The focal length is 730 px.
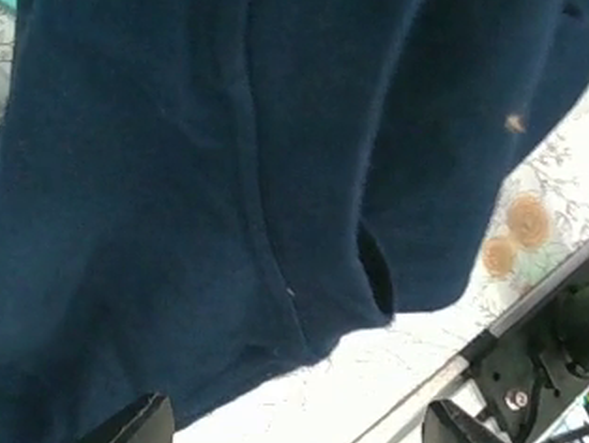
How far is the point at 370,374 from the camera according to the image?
0.433m

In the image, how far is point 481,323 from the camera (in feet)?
1.587

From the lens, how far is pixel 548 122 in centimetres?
36.4

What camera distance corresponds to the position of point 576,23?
1.137 feet

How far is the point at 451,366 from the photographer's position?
46.4 centimetres

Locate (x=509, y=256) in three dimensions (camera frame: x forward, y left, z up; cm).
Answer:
(50.9, -15.0, -2.5)

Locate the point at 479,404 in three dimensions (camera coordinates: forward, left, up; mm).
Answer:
(468, -122, -120)

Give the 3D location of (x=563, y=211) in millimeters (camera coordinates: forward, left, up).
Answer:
(545, -200, 7)

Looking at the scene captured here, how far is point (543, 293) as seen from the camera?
51.4cm

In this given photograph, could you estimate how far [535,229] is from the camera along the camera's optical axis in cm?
52.7

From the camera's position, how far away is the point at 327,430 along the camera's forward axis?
41.1cm

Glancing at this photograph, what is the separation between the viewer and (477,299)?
1.595ft
